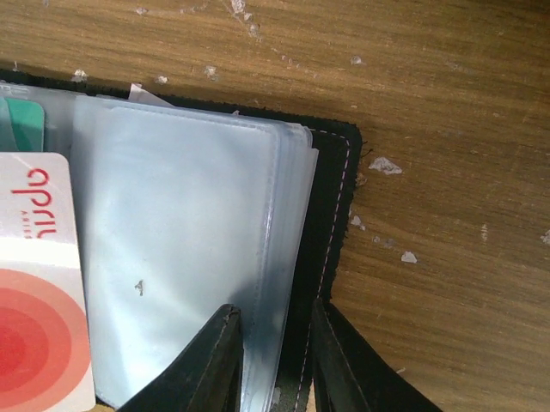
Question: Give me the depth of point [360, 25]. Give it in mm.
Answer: The depth is 90 mm.

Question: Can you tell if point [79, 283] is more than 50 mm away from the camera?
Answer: Yes.

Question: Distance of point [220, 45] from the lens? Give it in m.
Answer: Somewhere near 0.096 m.

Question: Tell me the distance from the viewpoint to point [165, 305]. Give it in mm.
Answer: Estimated at 96 mm.

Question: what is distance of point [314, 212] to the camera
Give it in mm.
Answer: Maybe 95 mm.

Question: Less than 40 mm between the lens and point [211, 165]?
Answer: No.

